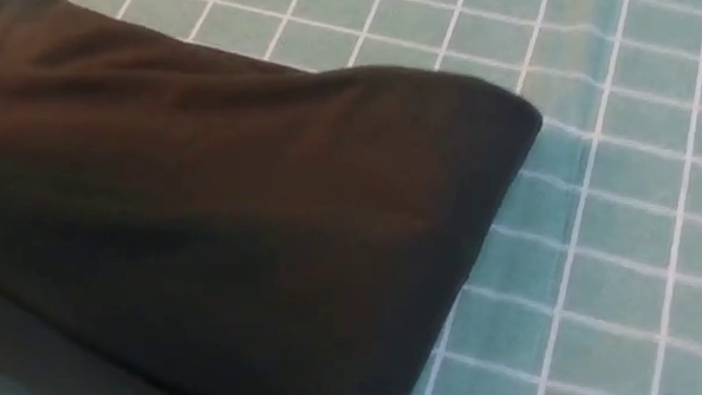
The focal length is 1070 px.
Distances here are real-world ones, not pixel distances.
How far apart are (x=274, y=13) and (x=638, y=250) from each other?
0.838ft

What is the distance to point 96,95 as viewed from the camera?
1.829 feet

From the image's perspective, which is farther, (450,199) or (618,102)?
(618,102)

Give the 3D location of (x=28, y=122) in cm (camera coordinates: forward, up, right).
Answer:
(54.9, 3.9, -16.7)

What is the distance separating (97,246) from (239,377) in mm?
92

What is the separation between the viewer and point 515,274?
1.720 ft

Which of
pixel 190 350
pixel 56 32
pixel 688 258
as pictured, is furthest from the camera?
pixel 56 32

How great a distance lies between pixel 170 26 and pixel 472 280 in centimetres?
24.7

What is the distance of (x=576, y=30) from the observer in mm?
635

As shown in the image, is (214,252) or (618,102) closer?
(214,252)

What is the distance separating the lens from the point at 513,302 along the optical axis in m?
0.514

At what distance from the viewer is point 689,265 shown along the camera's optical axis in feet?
1.739

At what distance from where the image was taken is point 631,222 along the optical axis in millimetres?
546

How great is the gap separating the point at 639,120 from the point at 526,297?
13.8 centimetres

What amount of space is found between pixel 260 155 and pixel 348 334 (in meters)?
0.111

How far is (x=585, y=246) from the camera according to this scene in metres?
0.536

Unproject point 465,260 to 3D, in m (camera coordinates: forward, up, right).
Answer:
(0.498, -0.029, 0.053)

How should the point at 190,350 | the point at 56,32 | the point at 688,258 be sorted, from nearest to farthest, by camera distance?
the point at 190,350, the point at 688,258, the point at 56,32

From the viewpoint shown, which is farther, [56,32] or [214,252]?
[56,32]

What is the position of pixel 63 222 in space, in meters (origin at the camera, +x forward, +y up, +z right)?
(0.487, -0.012, -0.132)

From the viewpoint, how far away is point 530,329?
0.505 meters

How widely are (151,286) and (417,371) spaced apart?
124mm

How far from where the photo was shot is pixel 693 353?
498 millimetres
